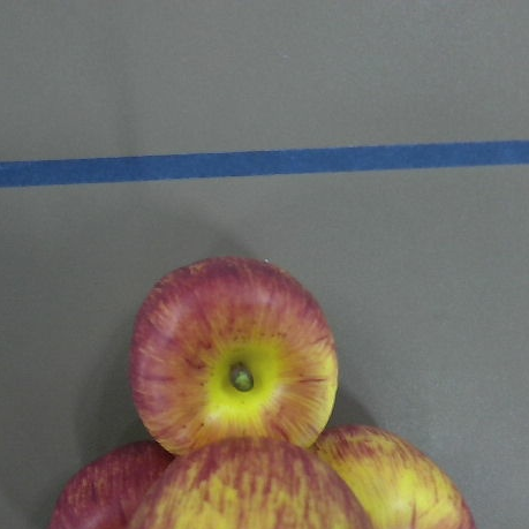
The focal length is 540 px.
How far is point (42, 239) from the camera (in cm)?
21.0
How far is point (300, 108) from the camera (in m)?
0.212
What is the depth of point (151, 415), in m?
0.161
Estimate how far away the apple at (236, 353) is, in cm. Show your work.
Actual span ≈ 6.3 cm
Endpoints: (130, 360), (334, 347)
Span in the image = √((334 − 130)² + (360 − 347)²) = 204 px
Depth = focal length × actual span ÷ span in the image = 540 × 6.3 ÷ 204 = 16.7 cm
